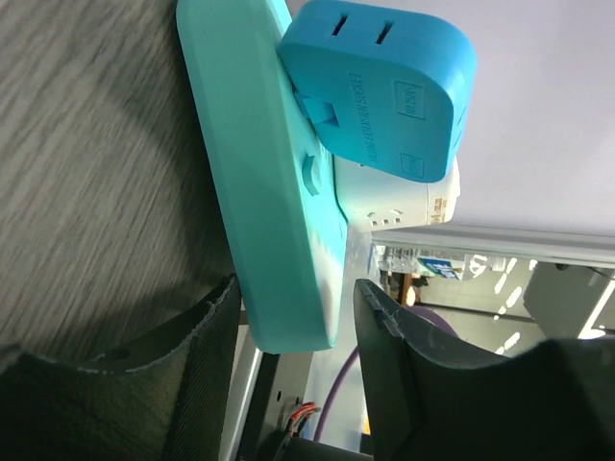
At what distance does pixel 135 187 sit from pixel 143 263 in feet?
0.076

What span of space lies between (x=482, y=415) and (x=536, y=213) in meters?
0.461

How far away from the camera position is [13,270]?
0.078m

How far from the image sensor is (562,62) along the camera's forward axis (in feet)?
0.876

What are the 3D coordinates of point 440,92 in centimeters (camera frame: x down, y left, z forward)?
(-3.5, -3.3, 9.5)

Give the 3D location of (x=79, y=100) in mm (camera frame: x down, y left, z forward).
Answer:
(-31, 54, 89)

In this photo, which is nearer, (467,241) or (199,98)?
(199,98)

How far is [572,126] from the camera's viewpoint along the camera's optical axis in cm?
31.7

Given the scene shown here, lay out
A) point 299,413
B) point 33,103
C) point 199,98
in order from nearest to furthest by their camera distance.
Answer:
point 33,103 < point 199,98 < point 299,413

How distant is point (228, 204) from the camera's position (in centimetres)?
13.0

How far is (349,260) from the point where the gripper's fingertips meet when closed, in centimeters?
24.8

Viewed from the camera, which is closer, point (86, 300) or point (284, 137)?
point (86, 300)

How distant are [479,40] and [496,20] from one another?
0.017 meters

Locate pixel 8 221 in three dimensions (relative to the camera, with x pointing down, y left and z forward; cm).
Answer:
(-0.2, 6.1, 7.6)

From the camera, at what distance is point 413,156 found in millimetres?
128

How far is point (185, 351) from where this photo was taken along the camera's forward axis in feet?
0.241

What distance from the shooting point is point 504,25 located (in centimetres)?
25.2

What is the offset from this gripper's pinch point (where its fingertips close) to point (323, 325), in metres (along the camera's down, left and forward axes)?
(0.017, -0.009, -0.008)

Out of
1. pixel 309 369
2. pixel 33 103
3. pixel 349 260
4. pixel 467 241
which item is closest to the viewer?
pixel 33 103

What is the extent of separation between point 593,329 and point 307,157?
0.767 m

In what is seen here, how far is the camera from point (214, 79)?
4.61 inches

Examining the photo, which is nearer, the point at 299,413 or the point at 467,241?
the point at 299,413

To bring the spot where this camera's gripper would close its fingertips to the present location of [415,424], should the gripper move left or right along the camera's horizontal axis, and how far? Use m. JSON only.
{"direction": "right", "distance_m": 0.022}

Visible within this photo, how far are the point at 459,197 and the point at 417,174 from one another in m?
0.340

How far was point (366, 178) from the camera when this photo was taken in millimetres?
180

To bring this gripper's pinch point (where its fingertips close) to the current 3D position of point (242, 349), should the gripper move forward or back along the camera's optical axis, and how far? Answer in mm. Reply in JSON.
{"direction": "forward", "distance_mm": 37}

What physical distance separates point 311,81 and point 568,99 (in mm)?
276
